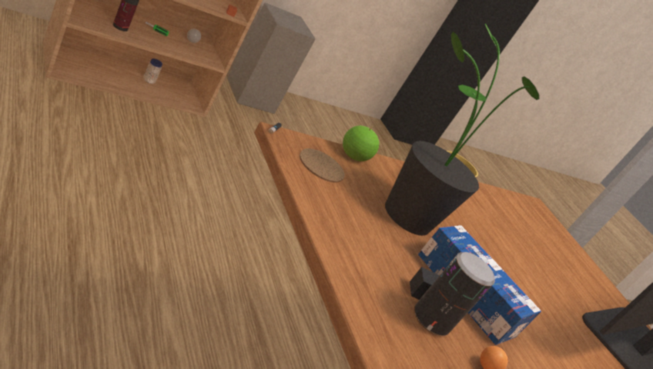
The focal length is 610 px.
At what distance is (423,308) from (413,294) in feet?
0.174

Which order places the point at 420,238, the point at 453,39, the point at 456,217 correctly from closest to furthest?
1. the point at 453,39
2. the point at 420,238
3. the point at 456,217

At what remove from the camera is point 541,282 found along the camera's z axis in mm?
1254

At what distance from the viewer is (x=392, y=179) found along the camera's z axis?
128.2 centimetres

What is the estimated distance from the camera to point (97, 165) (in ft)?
7.600

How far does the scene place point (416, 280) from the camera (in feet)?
3.213

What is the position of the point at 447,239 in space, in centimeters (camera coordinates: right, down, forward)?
(20.6, 9.4, 104.6)

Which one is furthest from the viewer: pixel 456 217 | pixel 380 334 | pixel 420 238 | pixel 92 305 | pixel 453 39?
pixel 92 305

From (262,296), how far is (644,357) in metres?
1.323

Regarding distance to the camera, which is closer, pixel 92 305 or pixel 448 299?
pixel 448 299

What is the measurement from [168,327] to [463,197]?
1.159 m

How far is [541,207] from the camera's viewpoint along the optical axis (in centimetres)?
161.1

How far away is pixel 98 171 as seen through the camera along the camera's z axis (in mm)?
2297

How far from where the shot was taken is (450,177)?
3.566 feet

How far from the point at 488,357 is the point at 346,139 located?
0.519 m

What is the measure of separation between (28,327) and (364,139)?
42.74 inches

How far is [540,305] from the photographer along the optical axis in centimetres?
117.1

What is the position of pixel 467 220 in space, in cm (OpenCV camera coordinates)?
(30.3, 7.7, 131.1)

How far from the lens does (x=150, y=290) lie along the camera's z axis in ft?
6.440

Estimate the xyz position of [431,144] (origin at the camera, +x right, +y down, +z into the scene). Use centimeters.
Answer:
(20.1, -7.6, 117.0)

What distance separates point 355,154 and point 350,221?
20.8 centimetres

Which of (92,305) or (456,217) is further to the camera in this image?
(92,305)

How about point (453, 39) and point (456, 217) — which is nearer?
point (453, 39)
